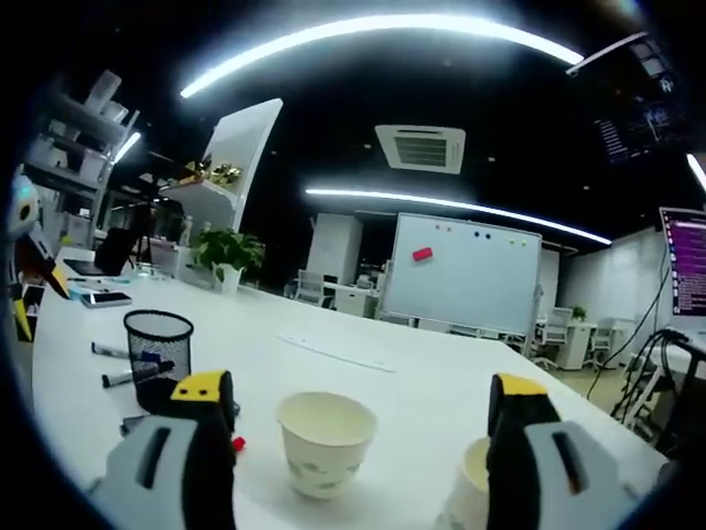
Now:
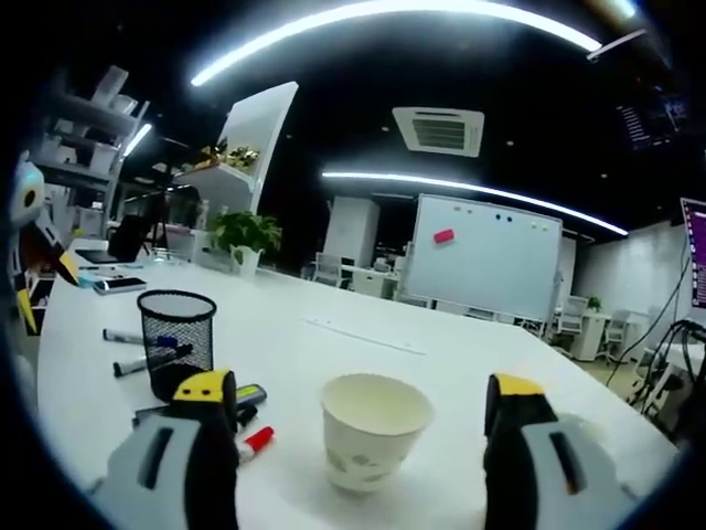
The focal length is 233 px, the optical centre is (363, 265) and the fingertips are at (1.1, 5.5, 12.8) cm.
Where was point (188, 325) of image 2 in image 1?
[168, 344]
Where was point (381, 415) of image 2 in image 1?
[329, 428]
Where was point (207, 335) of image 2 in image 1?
[186, 353]
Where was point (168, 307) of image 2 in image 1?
[150, 327]
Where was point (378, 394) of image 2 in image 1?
[331, 410]
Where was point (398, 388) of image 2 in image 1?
[346, 404]
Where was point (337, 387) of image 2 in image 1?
[290, 403]
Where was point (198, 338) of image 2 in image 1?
[177, 356]
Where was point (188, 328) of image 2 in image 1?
[168, 347]
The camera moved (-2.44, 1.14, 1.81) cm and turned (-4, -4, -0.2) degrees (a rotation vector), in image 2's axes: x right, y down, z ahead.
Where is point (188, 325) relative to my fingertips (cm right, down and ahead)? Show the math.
Match in image 1: (168, 344)
Lens distortion: too large to triangulate
Depth by eye ≈ 14.9 cm
Right of the camera ≈ -14.6 cm
Down from the camera ≈ 5.0 cm
Offset = (right, down, depth) - fingertips = (-14.6, 5.0, 14.9) - (1.1, 5.5, 12.8) = (-15.7, -0.5, 2.1) cm
Would the fingertips close on that exact spot? no
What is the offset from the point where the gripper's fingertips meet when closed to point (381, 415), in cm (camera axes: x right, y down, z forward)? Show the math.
Match in image 1: (329, 428)
Lens distortion: too large to triangulate
Depth by eye ≈ 11.9 cm
Right of the camera ≈ 1.1 cm
Down from the camera ≈ 9.0 cm
Offset = (right, down, depth) - fingertips = (1.1, 9.0, 11.9) - (1.1, 5.5, 12.8) = (0.0, 3.5, -0.9) cm
Would the fingertips close on that exact spot? no
